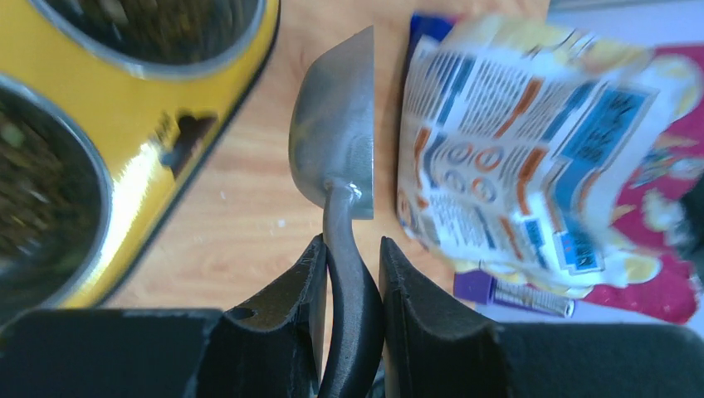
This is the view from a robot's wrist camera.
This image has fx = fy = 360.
### depth of the spot at pixel x=316, y=275
Reply in plain English.
10.1 cm.

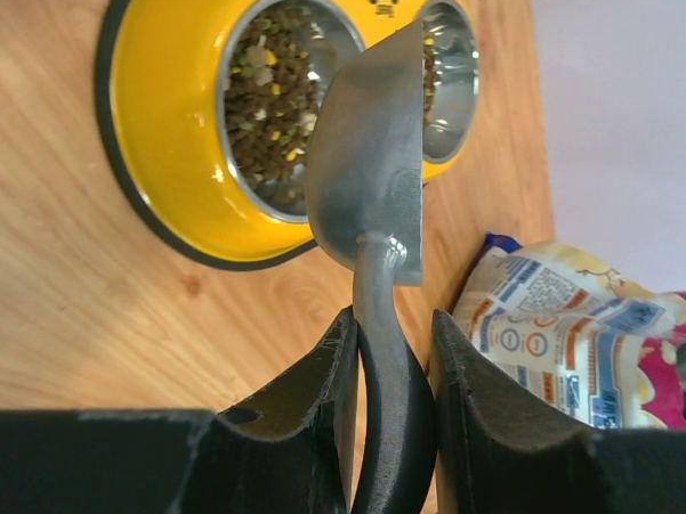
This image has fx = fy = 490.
### depth of the spot at pixel x=127, y=391
Reply in plain English.
31.0 cm.

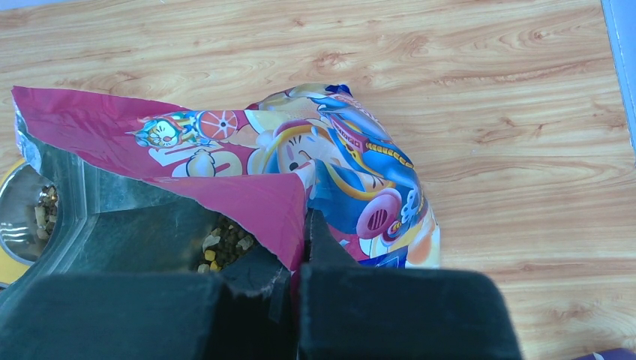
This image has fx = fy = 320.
### depth of the spot at pixel x=633, y=115
Reply in plain English.
39.8 cm.

